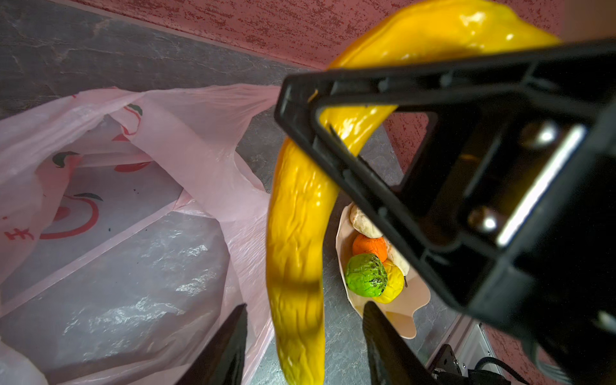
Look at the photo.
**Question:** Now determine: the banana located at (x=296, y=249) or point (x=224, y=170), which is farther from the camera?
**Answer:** The more distant is point (x=224, y=170).

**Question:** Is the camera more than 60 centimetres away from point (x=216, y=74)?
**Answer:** nope

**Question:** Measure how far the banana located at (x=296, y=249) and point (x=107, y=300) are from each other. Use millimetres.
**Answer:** Approximately 268 millimetres.

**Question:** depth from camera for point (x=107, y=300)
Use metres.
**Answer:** About 0.230 metres from the camera.

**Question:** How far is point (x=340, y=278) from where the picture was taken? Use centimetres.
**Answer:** Approximately 41.1 centimetres.

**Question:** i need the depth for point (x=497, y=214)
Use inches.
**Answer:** Depth: 2.2 inches.

